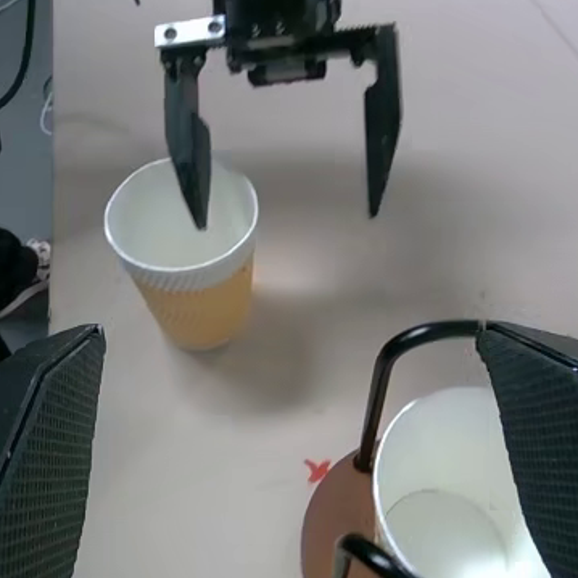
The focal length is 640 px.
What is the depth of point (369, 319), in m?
0.350
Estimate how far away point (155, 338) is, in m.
0.355
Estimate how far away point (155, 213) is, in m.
0.318
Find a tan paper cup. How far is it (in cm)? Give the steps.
Position in the image: (190, 274)
Edges: (114, 250), (254, 260)
Apparent span = sqrt((254 - 114)^2 + (260 - 250)^2) = 140 px
True span ≈ 6.5 cm
Depth = focal length * true span / apparent span = 640 * 6.5 / 140 = 29.7 cm
